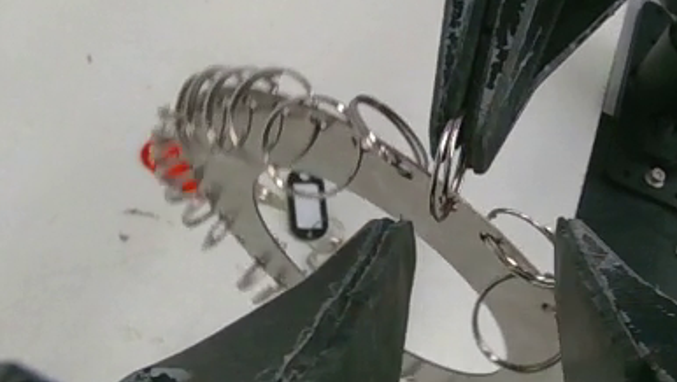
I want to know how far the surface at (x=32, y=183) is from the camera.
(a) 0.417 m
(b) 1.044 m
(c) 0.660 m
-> a
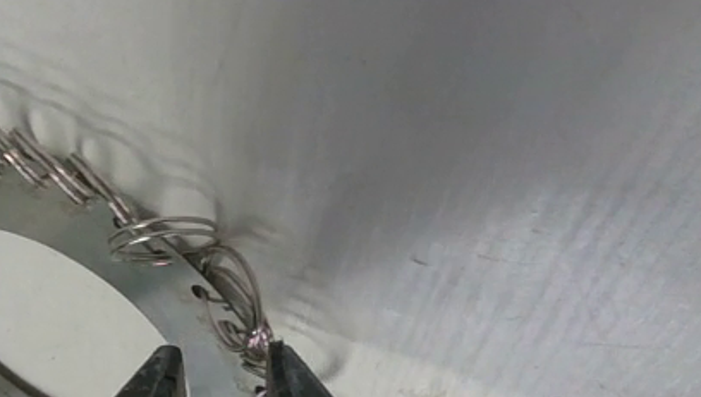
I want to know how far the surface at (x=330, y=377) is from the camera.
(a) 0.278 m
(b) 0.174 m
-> b
